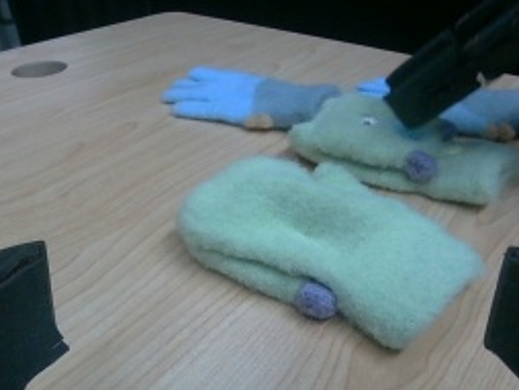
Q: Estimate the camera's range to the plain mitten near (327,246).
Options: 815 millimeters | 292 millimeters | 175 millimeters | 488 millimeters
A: 175 millimeters
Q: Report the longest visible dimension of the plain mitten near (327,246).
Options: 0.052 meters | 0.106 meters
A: 0.106 meters
